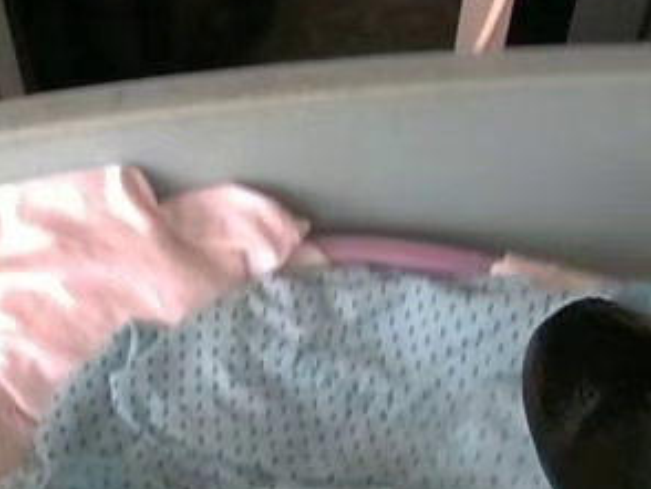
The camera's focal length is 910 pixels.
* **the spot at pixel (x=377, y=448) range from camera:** 0.326m
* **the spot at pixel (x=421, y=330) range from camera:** 0.346m
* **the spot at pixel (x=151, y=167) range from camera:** 0.361m
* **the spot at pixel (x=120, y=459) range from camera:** 0.311m
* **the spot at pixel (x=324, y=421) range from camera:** 0.336m
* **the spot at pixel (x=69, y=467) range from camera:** 0.296m
